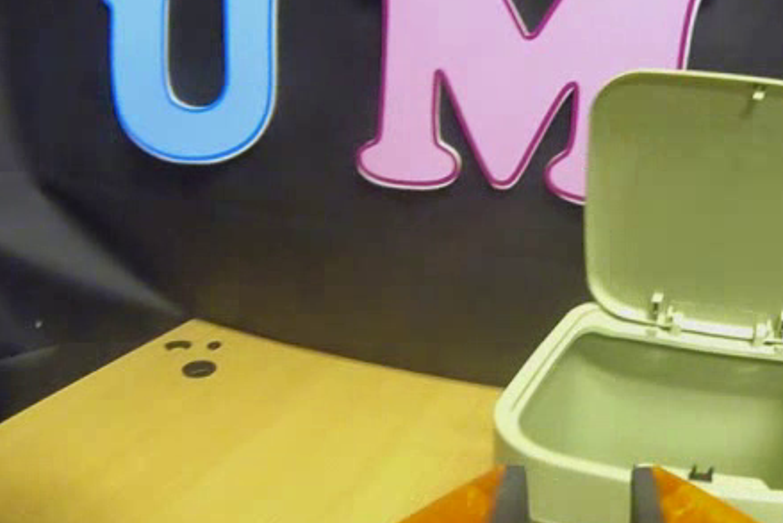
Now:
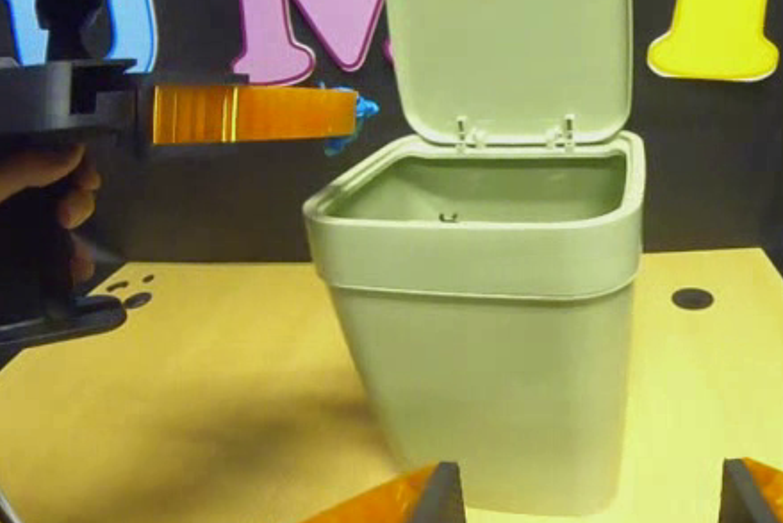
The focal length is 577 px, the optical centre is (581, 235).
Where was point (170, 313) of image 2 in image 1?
[236, 393]
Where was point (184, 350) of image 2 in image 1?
[251, 443]
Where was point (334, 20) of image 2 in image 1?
[492, 125]
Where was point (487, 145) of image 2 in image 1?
[683, 330]
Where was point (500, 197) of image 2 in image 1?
[677, 383]
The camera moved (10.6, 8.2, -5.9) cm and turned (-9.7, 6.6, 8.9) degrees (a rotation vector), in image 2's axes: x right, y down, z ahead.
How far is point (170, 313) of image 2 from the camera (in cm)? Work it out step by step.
Same point in image 1: (236, 393)
Lens distortion: too large to triangulate
Estimated depth: about 68.4 cm
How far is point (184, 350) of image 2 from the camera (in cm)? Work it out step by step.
Same point in image 1: (251, 443)
Lens distortion: too large to triangulate
Estimated depth: about 60.0 cm
